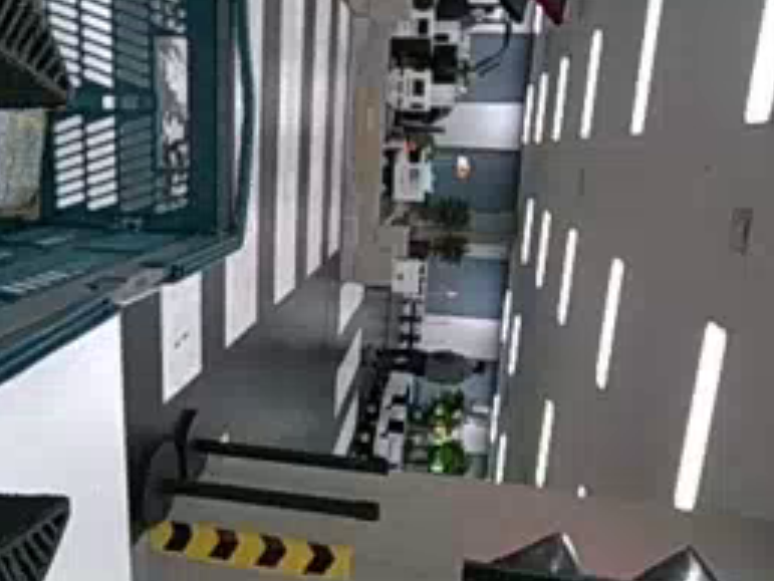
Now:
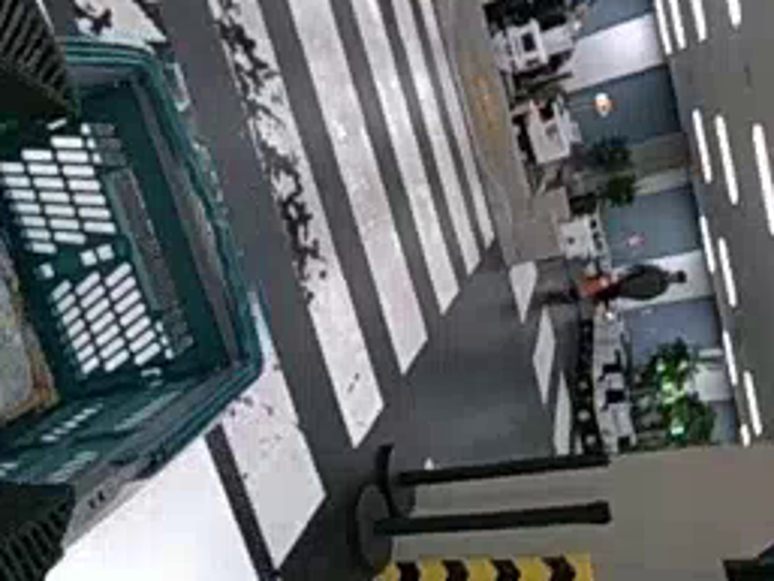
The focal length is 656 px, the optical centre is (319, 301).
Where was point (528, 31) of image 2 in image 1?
[421, 77]
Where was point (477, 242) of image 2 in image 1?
[322, 248]
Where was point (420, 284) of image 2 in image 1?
[264, 268]
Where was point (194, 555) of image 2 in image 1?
[87, 408]
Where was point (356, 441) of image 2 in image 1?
[167, 397]
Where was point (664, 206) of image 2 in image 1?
[482, 273]
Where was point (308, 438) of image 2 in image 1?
[126, 378]
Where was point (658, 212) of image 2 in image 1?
[476, 276]
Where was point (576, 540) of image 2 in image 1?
[343, 531]
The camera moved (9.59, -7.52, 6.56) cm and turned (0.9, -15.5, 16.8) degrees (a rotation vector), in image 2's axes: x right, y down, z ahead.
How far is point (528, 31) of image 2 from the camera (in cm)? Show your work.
Match in image 1: (421, 77)
Lens distortion: small
Without the rotation = (421, 77) rotated by (-0.9, 15.5, -16.8) degrees = (536, 26)
Disparity in x = 536 - 528 = 8 px, too small to triangulate
Depth ≈ 802.1 cm
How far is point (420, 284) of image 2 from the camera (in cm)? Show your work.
Match in image 1: (264, 268)
Lens distortion: small
Without the rotation = (264, 268) rotated by (-0.9, 15.5, -16.8) degrees = (435, 269)
Disparity in x = 435 - 420 = 15 px
Pixels from centre = 435 - 319 = 116 px
Depth = (focal length * move right - pixels from centre * move ahead) / disparity = (656 * 9.59 - 116 * 6.56) / 15 = (6291.04 - 760.96) / 15 = 5530.08 / 15 = 368.7 cm
